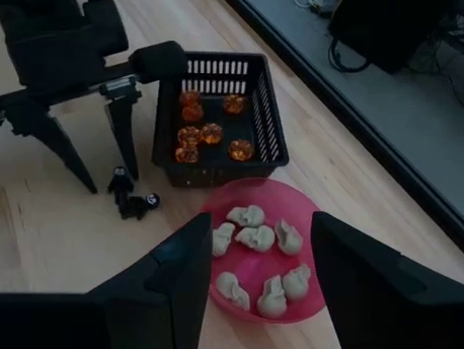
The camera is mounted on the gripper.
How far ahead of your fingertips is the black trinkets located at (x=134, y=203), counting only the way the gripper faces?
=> 0.158 m
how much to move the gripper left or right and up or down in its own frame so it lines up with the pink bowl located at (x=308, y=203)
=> Right 0.059 m and down 0.074 m
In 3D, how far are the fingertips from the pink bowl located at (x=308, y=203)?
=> 0.189 m
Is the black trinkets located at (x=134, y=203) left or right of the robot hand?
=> Left
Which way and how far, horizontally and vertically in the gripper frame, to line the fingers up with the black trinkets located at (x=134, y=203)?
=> Left 0.092 m and down 0.071 m
